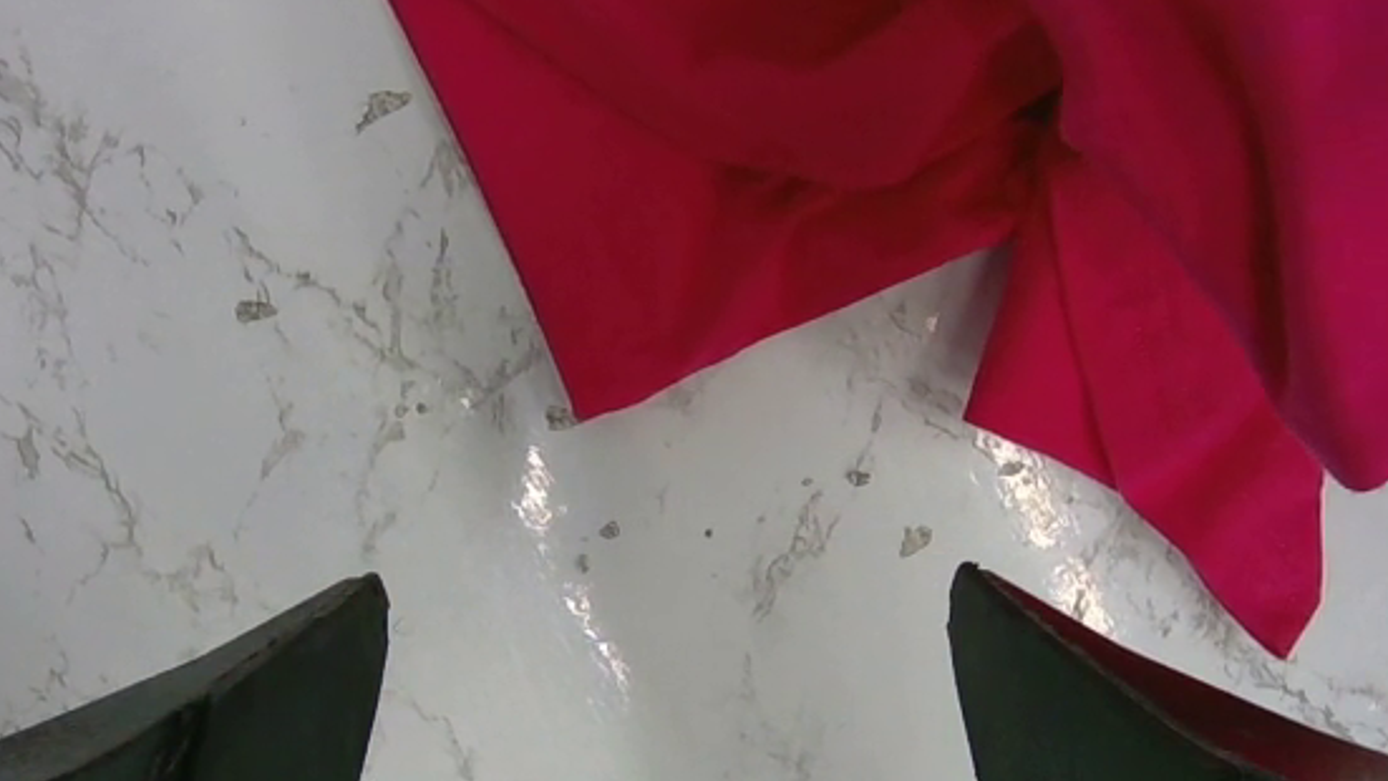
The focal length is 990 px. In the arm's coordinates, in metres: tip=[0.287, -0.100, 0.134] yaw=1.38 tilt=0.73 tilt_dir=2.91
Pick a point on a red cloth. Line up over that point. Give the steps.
Red cloth: pixel (741, 91)
Where the gripper would land: (651, 474)
Gap right in the picture ≈ 0.020 m
Gap up in the picture ≈ 0.095 m
Picture right, in the arm's axes = (cos(yaw), sin(yaw)) = (cos(1.38), sin(1.38)) = (0.190, 0.982)
Picture up, in the arm's axes = (-sin(yaw), cos(yaw)) = (-0.982, 0.190)
Move = gap right × picture right + gap up × picture up = 0.020 × (0.190, 0.982) + 0.095 × (-0.982, 0.190) = (-0.089, 0.038) m
Goal = tip + move = (0.287, -0.100) + (-0.089, 0.038) = (0.198, -0.062) m
Distance to move = √((-0.089)² + 0.038²) = 0.097 m
Lined up before the move (within 0.02 m)? 0.097 ≥ 0.02, so no
